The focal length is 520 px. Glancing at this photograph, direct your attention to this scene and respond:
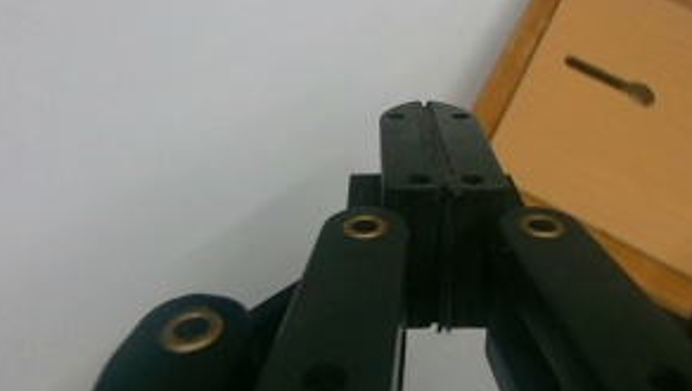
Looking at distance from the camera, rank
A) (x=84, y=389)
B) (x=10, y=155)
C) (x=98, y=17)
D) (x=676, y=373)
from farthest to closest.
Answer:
(x=98, y=17) → (x=10, y=155) → (x=84, y=389) → (x=676, y=373)

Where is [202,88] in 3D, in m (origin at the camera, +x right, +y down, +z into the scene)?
(-0.047, -0.035, 0.173)

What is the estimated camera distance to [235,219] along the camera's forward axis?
15.3 centimetres

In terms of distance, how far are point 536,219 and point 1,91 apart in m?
0.168

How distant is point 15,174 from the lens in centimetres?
15.5

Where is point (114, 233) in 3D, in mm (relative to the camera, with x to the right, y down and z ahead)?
(-63, 10, 149)

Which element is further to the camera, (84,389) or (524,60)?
(524,60)

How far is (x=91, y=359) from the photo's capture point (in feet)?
0.439

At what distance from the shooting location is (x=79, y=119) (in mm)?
165

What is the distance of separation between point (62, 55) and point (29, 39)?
0.014 metres

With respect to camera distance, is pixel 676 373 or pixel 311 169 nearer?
pixel 676 373

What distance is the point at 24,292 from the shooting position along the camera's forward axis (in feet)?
0.460

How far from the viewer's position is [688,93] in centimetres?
15.8

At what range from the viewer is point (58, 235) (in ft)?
0.485

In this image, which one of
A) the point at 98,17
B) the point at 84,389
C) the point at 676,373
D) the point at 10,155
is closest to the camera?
the point at 676,373

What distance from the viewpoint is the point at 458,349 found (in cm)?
13.8

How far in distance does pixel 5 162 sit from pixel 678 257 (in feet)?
0.635

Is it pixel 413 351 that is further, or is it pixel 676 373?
pixel 413 351

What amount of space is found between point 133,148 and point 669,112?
169mm

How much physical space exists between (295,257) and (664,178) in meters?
0.111

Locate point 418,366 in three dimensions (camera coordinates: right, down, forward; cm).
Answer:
(1.9, 4.5, 13.6)

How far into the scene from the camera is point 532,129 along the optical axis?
5.98 inches
